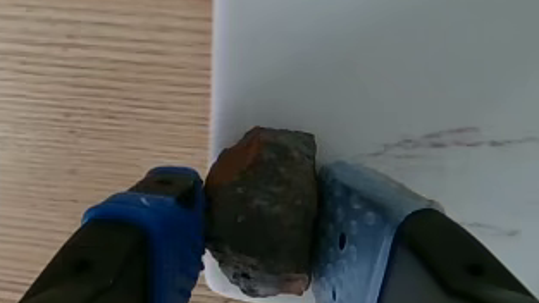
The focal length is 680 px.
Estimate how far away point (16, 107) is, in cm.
13.3
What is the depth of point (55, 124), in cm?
13.2
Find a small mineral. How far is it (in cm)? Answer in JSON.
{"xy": [260, 200], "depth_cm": 12.4}
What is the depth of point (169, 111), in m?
0.127
